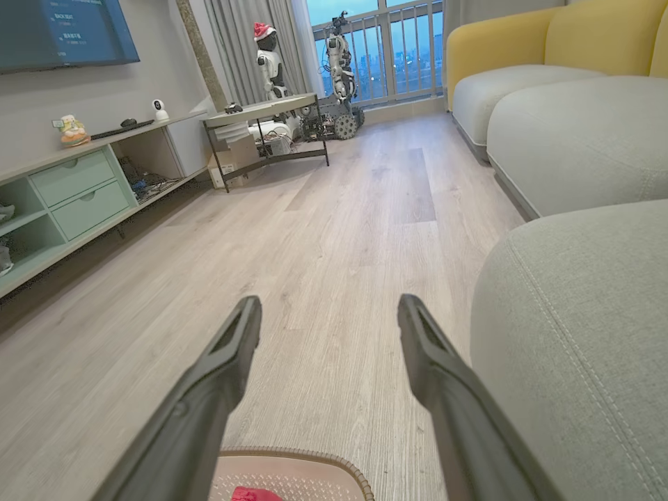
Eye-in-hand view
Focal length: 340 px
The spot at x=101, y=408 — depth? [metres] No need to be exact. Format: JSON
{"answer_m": 0.82}
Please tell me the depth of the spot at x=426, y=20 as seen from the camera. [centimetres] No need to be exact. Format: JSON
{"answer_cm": 340}
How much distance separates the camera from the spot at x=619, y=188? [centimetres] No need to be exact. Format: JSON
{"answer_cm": 62}
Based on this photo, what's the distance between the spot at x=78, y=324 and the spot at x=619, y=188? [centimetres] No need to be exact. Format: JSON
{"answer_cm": 157}
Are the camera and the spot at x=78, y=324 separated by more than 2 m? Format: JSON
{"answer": false}
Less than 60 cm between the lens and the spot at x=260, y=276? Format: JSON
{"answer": false}
